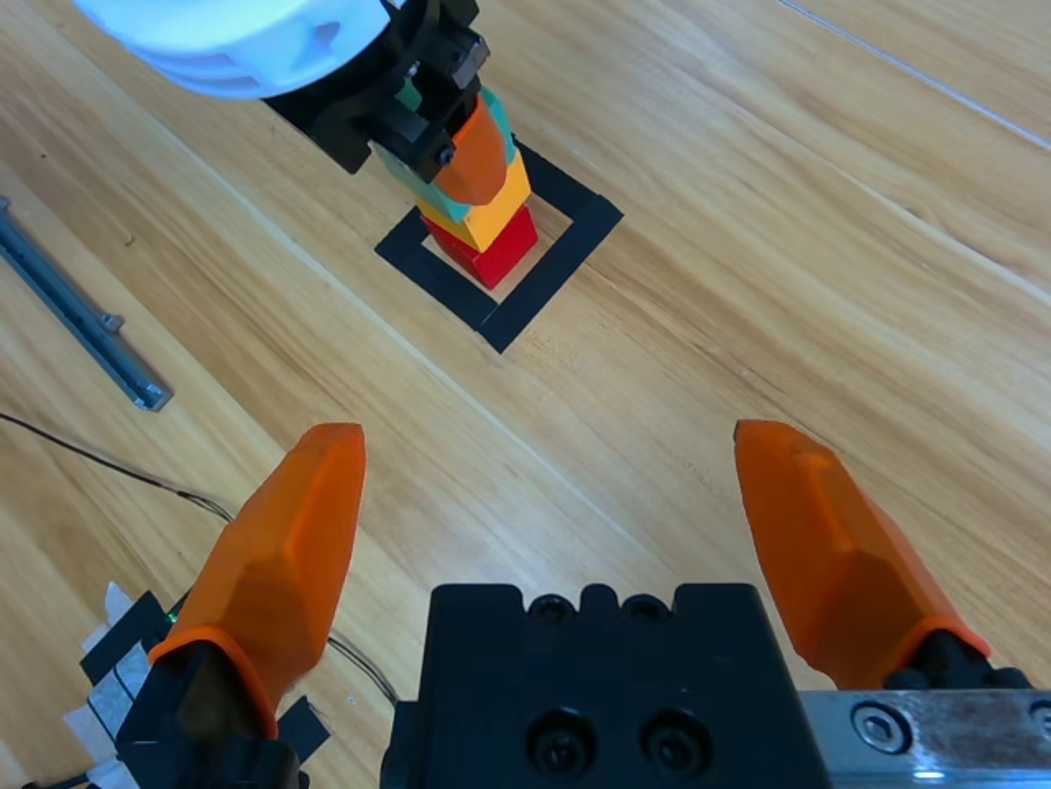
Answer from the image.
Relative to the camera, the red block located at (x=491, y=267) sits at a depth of 33.6cm.
